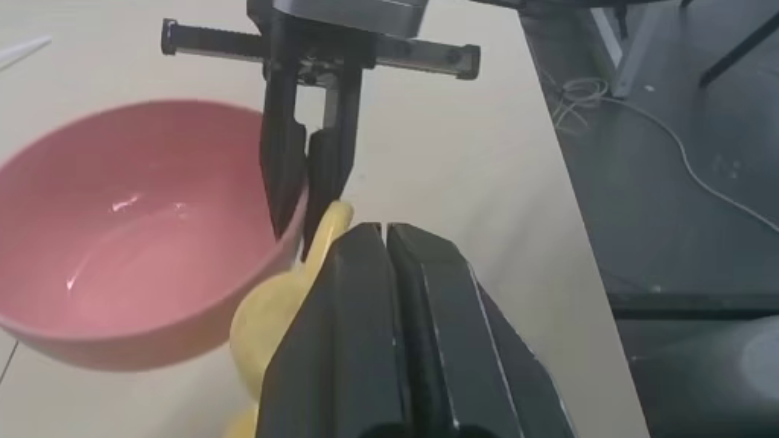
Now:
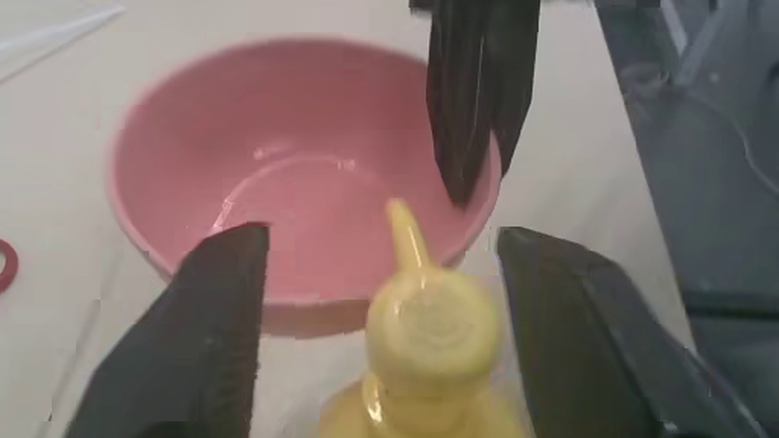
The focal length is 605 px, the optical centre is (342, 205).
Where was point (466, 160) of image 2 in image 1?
moved
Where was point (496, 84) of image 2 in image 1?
moved
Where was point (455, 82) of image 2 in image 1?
moved
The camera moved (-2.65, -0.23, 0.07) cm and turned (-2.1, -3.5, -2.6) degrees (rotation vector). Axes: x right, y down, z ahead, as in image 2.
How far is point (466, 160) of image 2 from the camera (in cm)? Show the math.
Same point in image 1: it moved, so can't triangulate
Estimated depth ≈ 20.7 cm
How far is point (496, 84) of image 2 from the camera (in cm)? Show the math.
Same point in image 1: it moved, so can't triangulate
Estimated depth ≈ 20.0 cm
